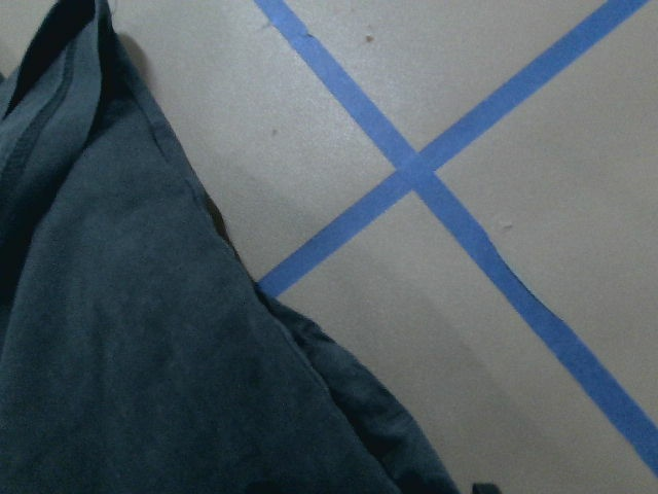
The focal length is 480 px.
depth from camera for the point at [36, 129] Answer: 205 millimeters
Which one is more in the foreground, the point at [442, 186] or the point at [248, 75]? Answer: the point at [442, 186]
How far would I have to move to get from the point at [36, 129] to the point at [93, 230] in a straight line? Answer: 52 millimeters
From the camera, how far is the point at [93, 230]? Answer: 200 millimeters
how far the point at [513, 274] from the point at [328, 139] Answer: 89 millimeters
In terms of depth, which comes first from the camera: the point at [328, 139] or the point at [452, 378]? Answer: the point at [452, 378]
